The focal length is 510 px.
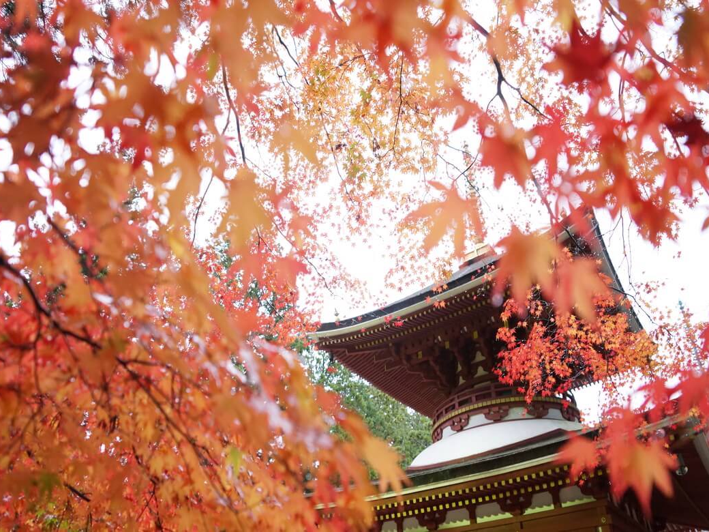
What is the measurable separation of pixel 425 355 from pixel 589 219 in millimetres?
3168

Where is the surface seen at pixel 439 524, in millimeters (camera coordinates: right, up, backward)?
(1091, -3315, -6509)

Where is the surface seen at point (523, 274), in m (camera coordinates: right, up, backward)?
(0.47, -0.02, -1.39)

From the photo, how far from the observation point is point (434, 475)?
241 inches

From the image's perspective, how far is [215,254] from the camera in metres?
15.6

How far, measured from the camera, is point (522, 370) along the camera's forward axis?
6.95m

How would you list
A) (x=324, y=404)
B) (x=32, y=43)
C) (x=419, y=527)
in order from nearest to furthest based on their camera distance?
1. (x=324, y=404)
2. (x=32, y=43)
3. (x=419, y=527)

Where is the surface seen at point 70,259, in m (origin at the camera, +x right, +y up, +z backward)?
(-0.97, 0.02, -1.74)

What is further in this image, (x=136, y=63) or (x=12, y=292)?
(x=12, y=292)

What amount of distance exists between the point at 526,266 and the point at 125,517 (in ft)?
8.60

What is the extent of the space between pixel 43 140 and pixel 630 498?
23.8 feet

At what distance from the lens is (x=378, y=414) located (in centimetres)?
2027

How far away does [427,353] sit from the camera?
8071 millimetres

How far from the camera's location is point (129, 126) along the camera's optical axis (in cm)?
173

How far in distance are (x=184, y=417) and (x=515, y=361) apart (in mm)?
5623

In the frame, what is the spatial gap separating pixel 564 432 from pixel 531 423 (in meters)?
0.62

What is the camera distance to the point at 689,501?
22.5 ft

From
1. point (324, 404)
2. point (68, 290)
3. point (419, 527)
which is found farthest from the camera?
point (419, 527)

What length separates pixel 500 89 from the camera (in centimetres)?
242

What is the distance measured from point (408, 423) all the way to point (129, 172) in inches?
899

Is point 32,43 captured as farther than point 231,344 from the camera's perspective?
Yes

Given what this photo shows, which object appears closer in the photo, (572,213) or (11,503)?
(572,213)

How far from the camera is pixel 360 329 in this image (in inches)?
306
